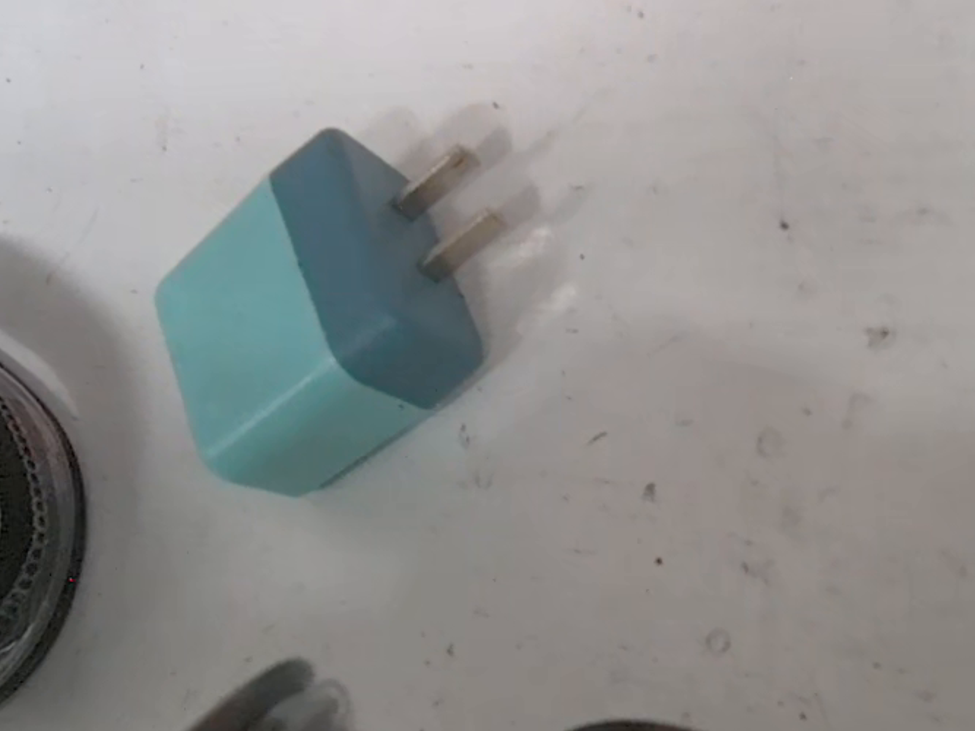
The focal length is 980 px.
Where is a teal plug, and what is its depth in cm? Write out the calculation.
Position in the image: (320, 335)
Edges: (246, 199), (427, 413)
Size in the image = √((427 − 246)² + (413 − 199)²) = 280 px
Real size ≈ 4.4 cm
Depth = focal length × real size ÷ size in the image = 980 × 4.4 ÷ 280 = 15.4 cm
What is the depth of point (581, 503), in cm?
16.1
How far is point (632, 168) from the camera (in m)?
0.166
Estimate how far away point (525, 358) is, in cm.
16.9
